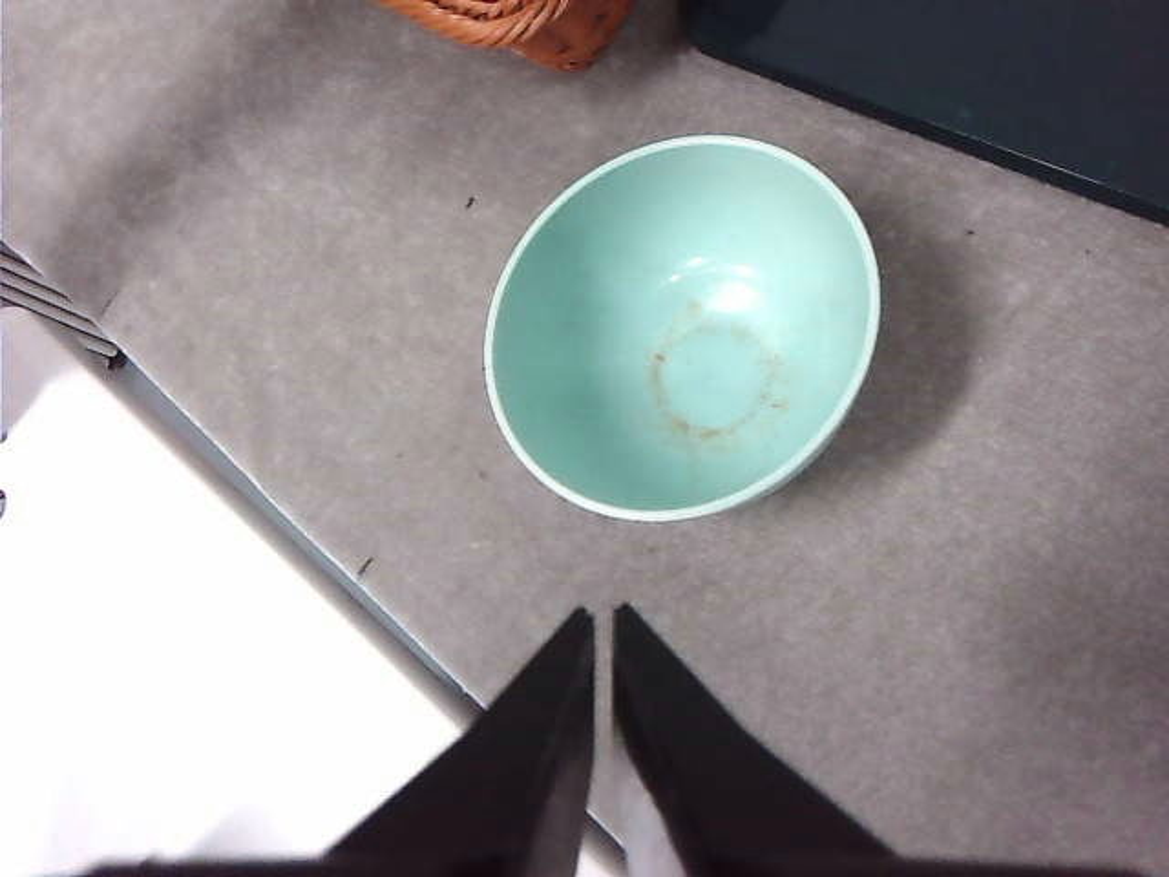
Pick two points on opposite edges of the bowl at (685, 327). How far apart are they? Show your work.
Actual size ≈ 11.7 cm
Edges: (484, 328), (877, 328)
Apparent size = 877 − 484 = 393 px
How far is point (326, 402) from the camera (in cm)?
35.1
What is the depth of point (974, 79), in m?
0.28
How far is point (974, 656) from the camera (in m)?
0.24
